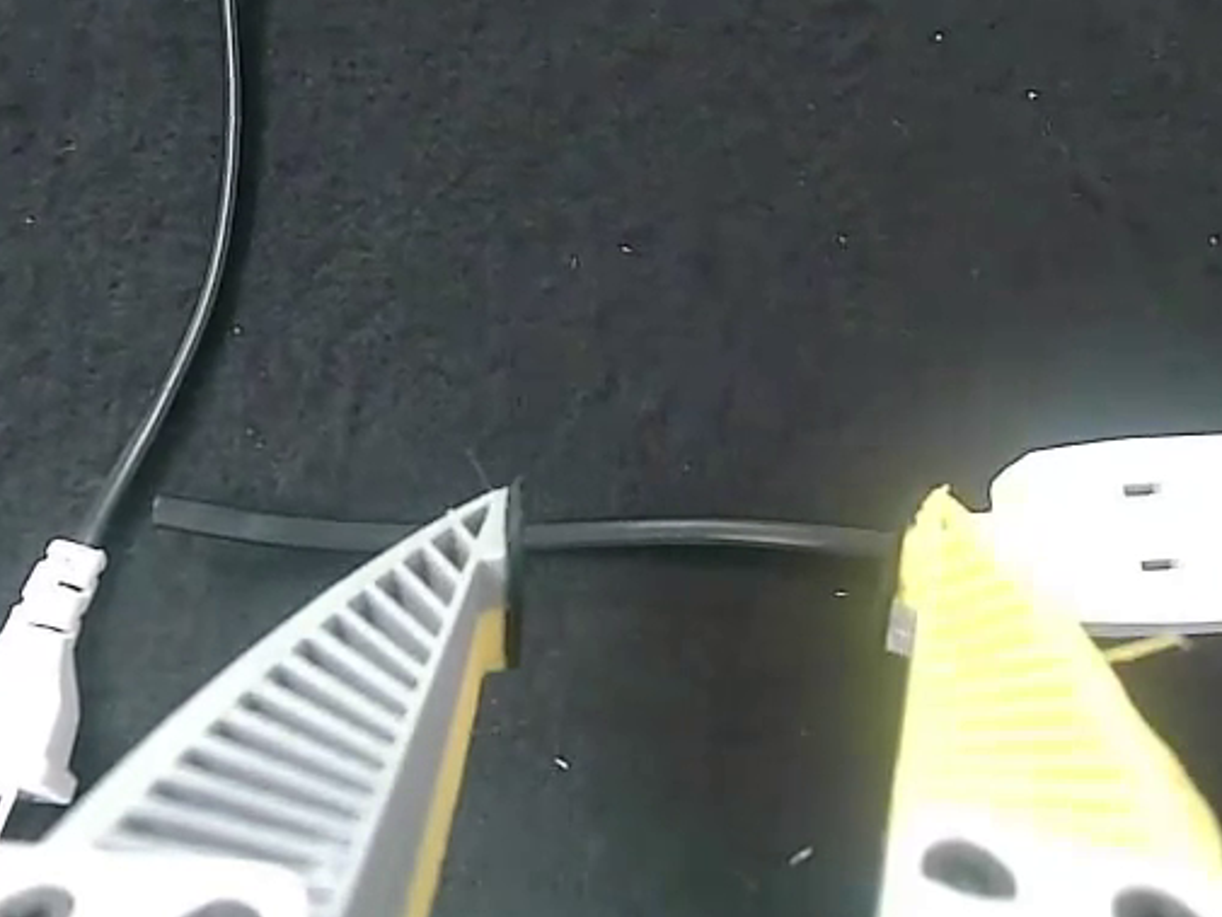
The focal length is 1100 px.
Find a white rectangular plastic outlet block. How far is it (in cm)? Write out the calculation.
Location: (1179, 564)
Edges: (1167, 435), (1180, 635)
Span in the image = sqrt((1180 - 1167)^2 + (635 - 435)^2) = 200 px
True span: about 3.1 cm
Distance from the camera = focal length * true span / span in the image = 1100 * 3.1 / 200 = 17.1 cm
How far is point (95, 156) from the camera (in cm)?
21.7
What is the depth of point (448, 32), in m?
0.233
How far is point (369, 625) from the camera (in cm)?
9.9
